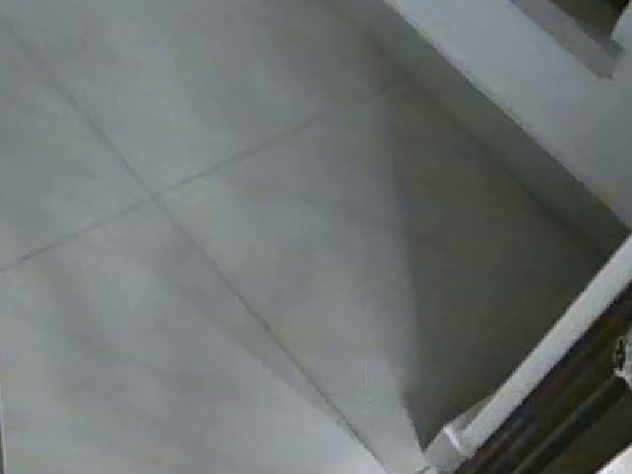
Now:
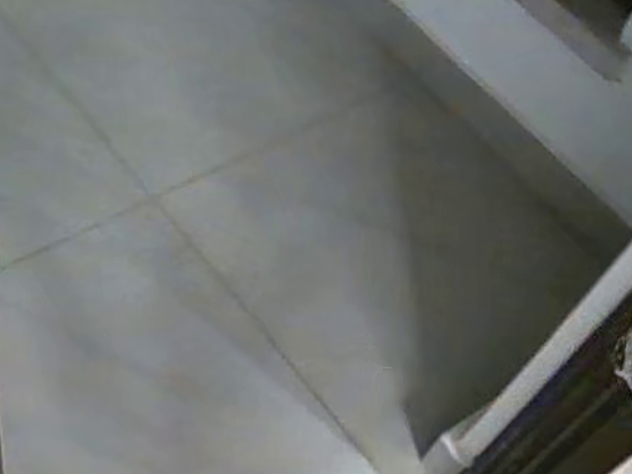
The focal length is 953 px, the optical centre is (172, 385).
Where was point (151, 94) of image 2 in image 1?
[150, 94]
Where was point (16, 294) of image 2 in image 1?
[21, 292]
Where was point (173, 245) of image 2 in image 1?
[175, 243]
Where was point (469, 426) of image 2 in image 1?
[471, 417]
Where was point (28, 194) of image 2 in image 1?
[30, 193]
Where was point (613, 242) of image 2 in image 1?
[610, 236]
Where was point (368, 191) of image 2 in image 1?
[366, 188]
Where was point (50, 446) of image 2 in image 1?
[58, 442]
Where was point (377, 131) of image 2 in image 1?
[373, 129]
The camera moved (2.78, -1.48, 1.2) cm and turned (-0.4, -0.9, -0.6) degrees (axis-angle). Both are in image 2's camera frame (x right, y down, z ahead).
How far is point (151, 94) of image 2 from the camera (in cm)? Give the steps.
Match in image 1: (150, 94)
Lens distortion: small
Without the rotation = (150, 94) rotated by (0.4, 0.9, 0.6) degrees = (168, 87)
Parallax in x = 168 - 151 = 17 px
Pixels from centre = 168 - 172 = -4 px
Depth = (focal length * move right - pixels from centre * move ahead) / parallax = (953 * 2.78 - (-4) * 1.2) / 17 = (2649.34 - (-4.8)) / 17 = 2654.14 / 17 = 156.1 cm
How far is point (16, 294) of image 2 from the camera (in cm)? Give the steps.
Match in image 1: (21, 292)
Lens distortion: small
Without the rotation = (21, 292) rotated by (0.4, 0.9, 0.6) degrees = (37, 284)
Parallax in x = 37 - 16 = 21 px
Pixels from centre = 37 - 172 = -135 px
Depth = (focal length * move right - pixels from centre * move ahead) / parallax = (953 * 2.78 - (-135) * 1.2) / 21 = (2649.34 - (-162)) / 21 = 2811.34 / 21 = 133.9 cm
